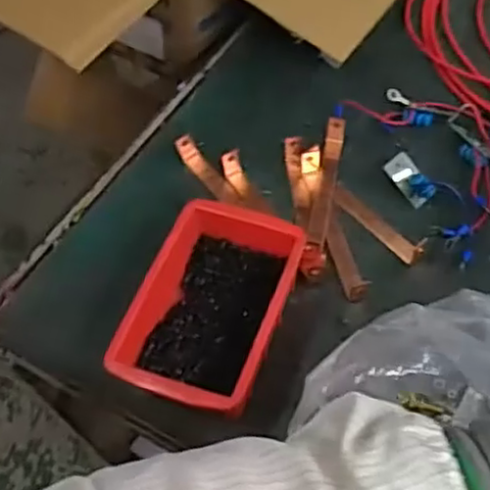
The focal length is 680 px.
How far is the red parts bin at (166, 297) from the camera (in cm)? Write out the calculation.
Edge pixels: (243, 207), (167, 398)
True span ≈ 15.0 cm
Span in the image = sqrt((243 - 167)^2 + (398 - 207)^2) = 206 px
Depth = focal length * true span / span in the image = 680 * 15.0 / 206 = 49.5 cm
